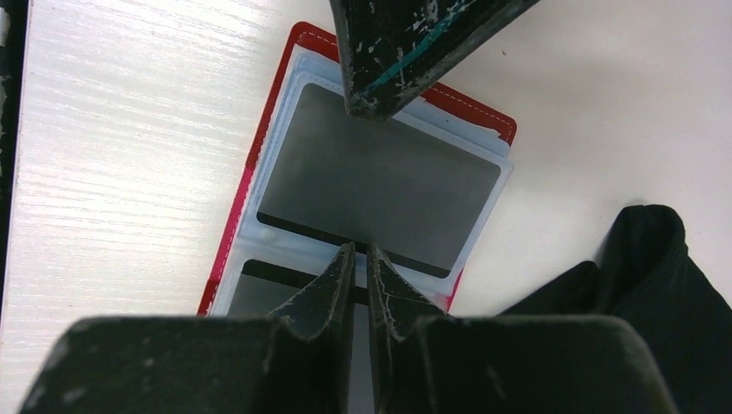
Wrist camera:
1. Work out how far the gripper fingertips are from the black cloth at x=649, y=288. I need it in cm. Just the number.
14.4
